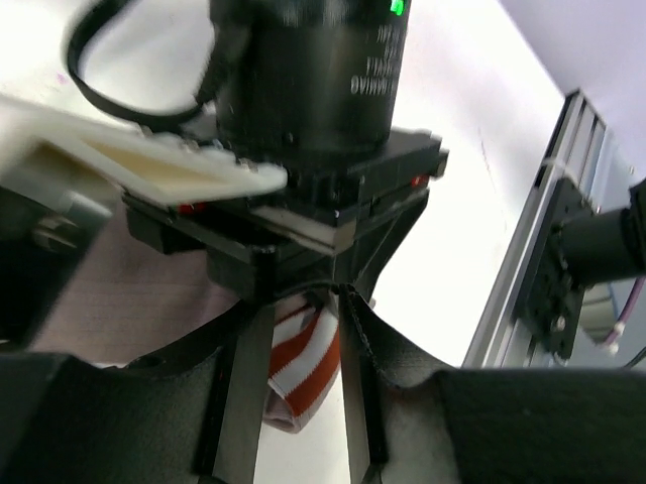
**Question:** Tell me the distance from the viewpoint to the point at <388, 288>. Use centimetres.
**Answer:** 25.8 cm.

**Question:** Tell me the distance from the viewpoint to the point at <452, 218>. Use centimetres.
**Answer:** 31.5 cm.

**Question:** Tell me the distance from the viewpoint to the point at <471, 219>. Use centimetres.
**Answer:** 32.9 cm.

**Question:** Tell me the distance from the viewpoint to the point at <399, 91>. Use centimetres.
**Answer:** 32.0 cm.

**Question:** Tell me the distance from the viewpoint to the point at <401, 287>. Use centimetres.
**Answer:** 26.5 cm.

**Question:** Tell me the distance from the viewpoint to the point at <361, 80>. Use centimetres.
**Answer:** 10.4 cm.

